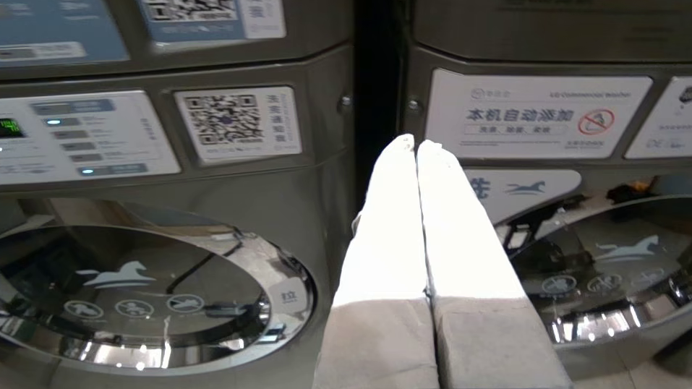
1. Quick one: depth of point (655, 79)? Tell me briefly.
Approximately 39.7 centimeters.
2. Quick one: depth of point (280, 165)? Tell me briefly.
Approximately 48.9 centimeters.
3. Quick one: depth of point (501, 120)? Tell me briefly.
Approximately 43.8 centimeters.
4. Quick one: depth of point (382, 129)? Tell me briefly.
Approximately 53.2 centimeters.
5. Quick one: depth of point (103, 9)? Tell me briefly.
Approximately 33.5 centimeters.
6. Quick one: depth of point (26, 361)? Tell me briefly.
Approximately 86.4 centimeters.
